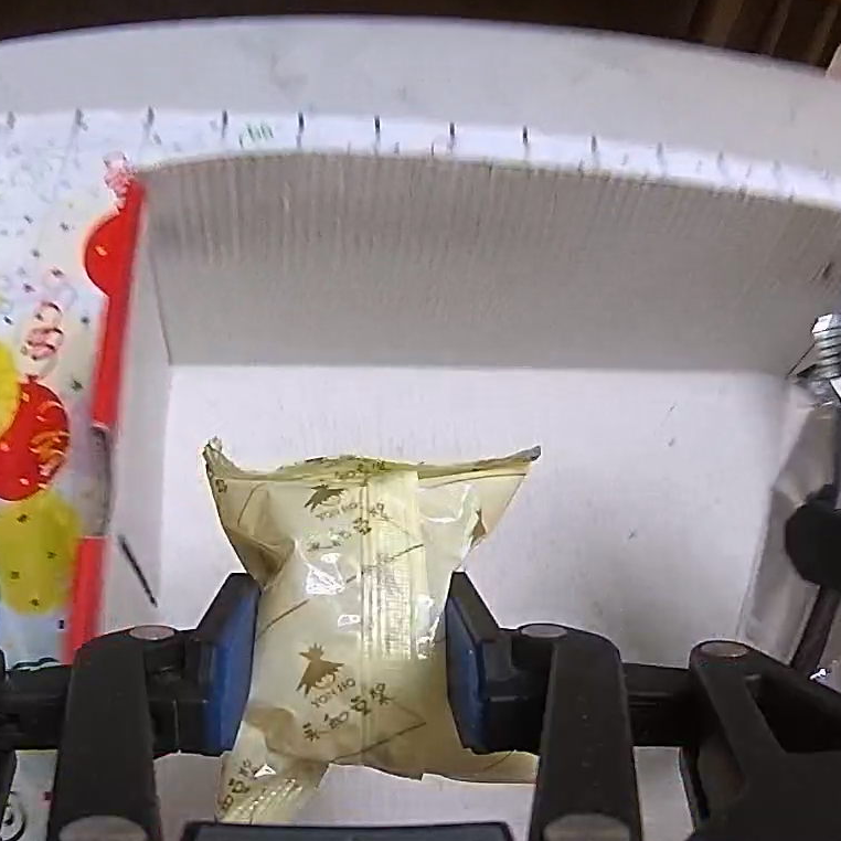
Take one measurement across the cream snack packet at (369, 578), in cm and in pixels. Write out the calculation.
Real size ≈ 5.6 cm
Endpoints: (367, 765), (371, 458)
Size in pixels = √((371 - 367)² + (765 - 458)²) = 307 px
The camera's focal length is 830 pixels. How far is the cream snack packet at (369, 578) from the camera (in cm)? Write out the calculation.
Depth = focal length · real size / size in pixels = 830 · 5.6 / 307 = 15.1 cm
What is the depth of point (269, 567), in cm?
14.6
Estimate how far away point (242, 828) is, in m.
0.062
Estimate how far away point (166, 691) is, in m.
0.100
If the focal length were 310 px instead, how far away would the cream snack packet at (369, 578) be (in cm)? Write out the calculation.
Depth = focal length · real size / size in pixels = 310 · 5.6 / 307 = 5.7 cm
